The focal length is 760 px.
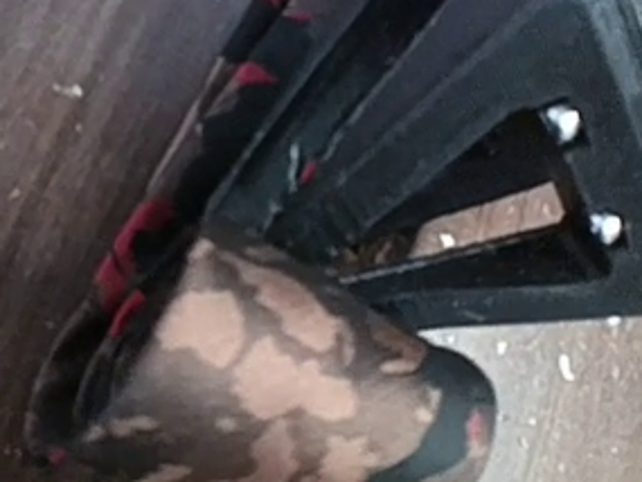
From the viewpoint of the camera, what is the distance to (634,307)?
0.120 m

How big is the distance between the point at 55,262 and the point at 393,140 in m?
0.074

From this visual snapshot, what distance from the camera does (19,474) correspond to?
12.7 centimetres

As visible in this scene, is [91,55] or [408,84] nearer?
[408,84]

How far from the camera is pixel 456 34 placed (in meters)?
0.099

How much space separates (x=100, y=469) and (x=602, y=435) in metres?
0.141

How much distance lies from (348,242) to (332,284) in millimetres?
13

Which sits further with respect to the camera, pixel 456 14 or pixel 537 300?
pixel 537 300

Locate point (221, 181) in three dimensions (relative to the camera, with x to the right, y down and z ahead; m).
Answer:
(-0.019, -0.011, 0.141)

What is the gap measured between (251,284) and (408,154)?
30mm

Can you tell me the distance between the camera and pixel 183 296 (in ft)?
0.289

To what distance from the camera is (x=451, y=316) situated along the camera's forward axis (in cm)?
12.6

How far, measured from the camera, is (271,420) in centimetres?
8.8

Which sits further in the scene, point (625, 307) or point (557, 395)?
point (557, 395)

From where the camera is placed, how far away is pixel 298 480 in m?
0.090

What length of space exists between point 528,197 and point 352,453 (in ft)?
0.415

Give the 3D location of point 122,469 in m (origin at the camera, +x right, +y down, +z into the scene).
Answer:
(-0.024, 0.029, 0.089)

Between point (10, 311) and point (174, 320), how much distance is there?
0.064 m

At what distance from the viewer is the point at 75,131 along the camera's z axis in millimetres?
151

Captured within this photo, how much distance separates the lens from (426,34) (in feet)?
0.341

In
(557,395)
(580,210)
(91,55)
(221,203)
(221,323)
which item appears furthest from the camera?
(557,395)

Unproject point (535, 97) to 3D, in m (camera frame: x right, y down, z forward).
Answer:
(0.028, -0.018, 0.096)

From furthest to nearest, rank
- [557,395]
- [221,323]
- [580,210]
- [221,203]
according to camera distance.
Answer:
[557,395]
[221,203]
[580,210]
[221,323]
